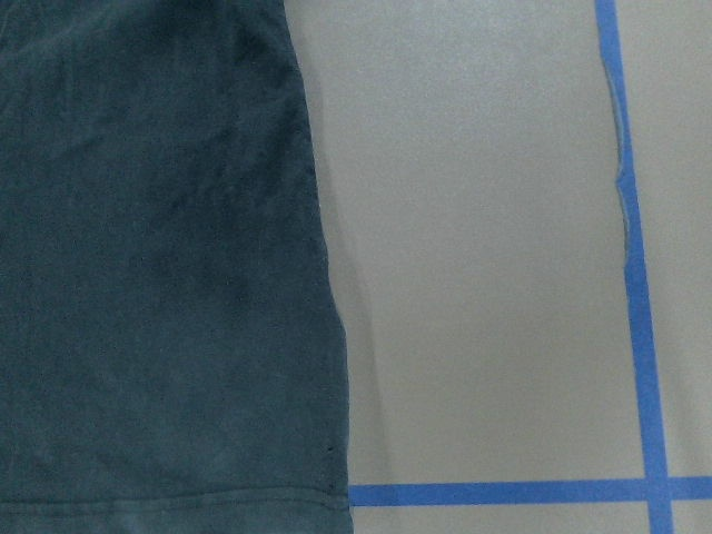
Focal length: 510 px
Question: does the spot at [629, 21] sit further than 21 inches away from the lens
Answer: no

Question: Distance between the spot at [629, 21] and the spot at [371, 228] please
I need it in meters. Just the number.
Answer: 0.162

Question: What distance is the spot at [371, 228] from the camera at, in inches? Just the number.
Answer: 10.1

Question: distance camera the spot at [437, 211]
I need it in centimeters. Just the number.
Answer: 25.3

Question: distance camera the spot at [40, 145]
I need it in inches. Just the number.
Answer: 11.1

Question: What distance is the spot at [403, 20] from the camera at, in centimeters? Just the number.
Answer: 26.5

